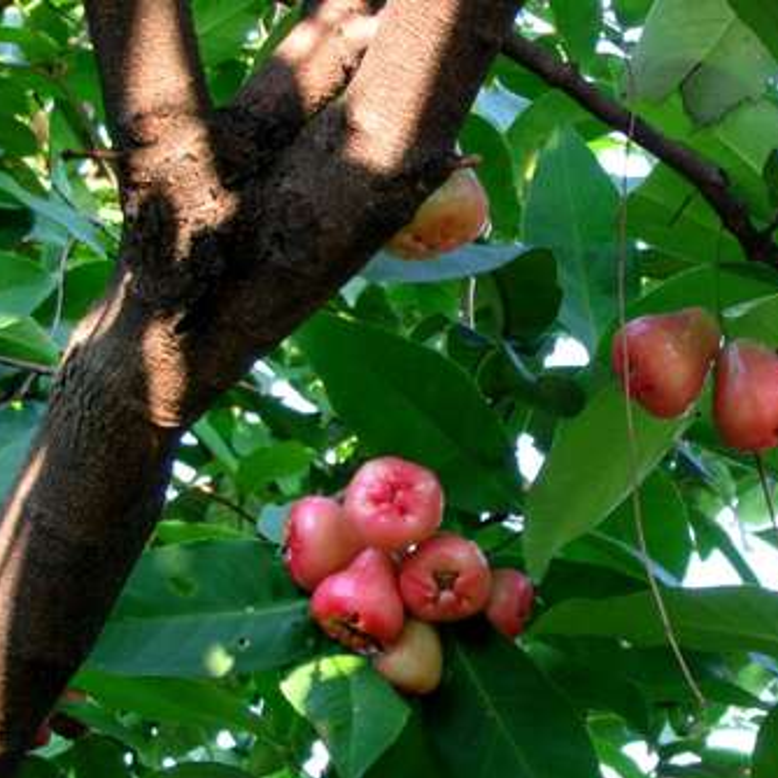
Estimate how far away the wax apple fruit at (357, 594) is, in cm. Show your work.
Endpoints: (314, 620), (392, 562)
Real span ≈ 4.6 cm
Apparent span = √((392 − 314)² + (620 − 562)²) = 97 px
Focal length ≈ 2370 px
Depth = focal length × real span / apparent span = 2370 × 4.6 / 97 = 112.4 cm
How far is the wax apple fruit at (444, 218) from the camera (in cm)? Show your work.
Endpoints: (474, 170), (391, 253)
Real span ≈ 5.3 cm
Apparent span = √((474 − 391)² + (253 − 170)²) = 117 px
Depth = focal length × real span / apparent span = 2370 × 5.3 / 117 = 107.4 cm
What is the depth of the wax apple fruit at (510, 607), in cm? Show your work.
Endpoints: (510, 568), (510, 638)
Real span ≈ 3.5 cm
Apparent span = 638 − 568 = 70 px
Depth = focal length × real span / apparent span = 2370 × 3.5 / 70 = 118.5 cm
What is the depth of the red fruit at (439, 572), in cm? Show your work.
Endpoints: (398, 577), (491, 577)
Real span ≈ 4.5 cm
Apparent span = 491 − 398 = 93 px
Depth = focal length × real span / apparent span = 2370 × 4.5 / 93 = 114.7 cm
